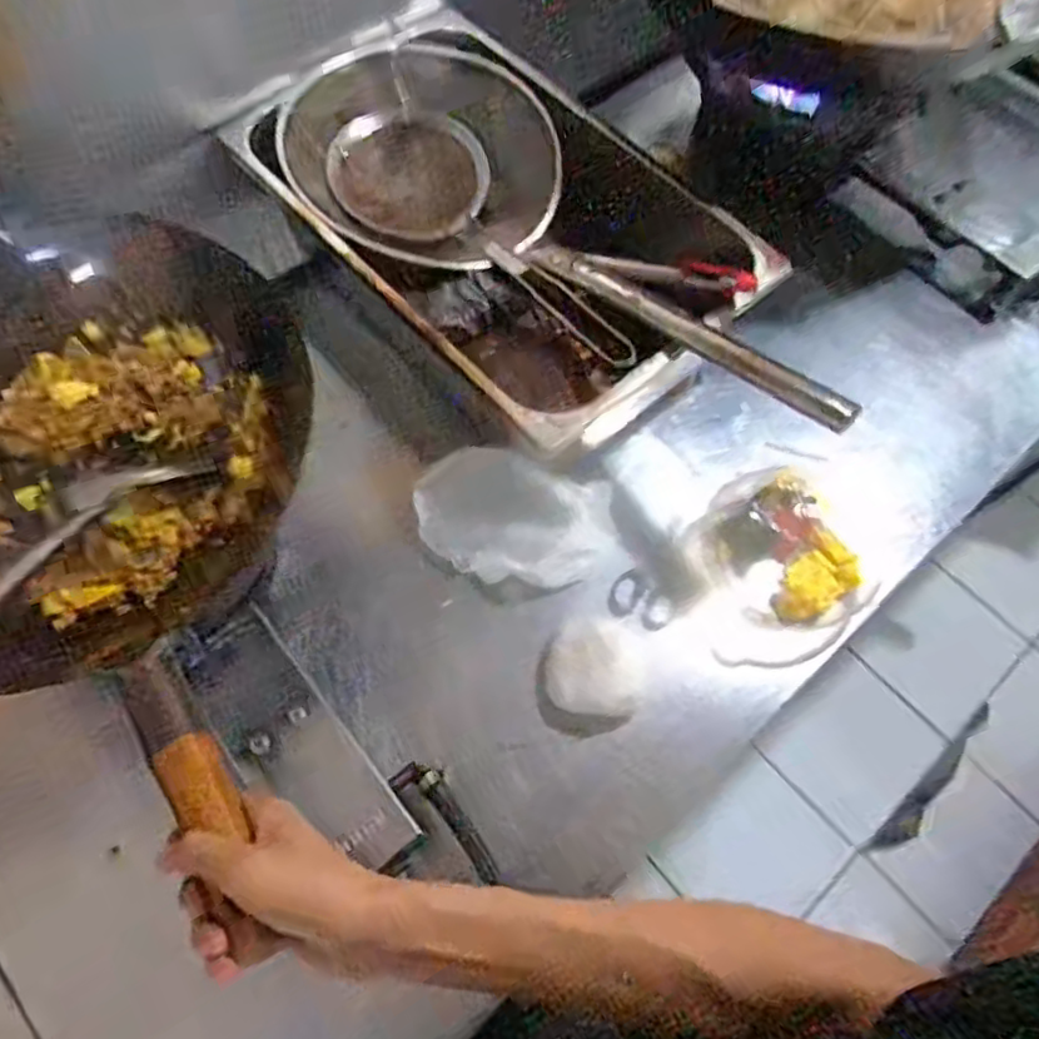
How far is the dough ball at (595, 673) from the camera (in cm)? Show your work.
Edge pixels: (595, 615), (595, 716)
True size ~ 9.1 cm
Size in the image = 716 - 615 = 101 px
Focal length ~ 780 px
Distance = focal length * true size / size in the image = 780 * 9.1 / 101 = 70.3 cm
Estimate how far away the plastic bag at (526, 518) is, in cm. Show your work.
Edge pixels: (414, 512), (615, 529)
True size ~ 19.4 cm
Size in the image = sqrt((615 - 414)**2 + (529 - 512)**2) = 202 px
Distance = focal length * true size / size in the image = 780 * 19.4 / 202 = 74.9 cm
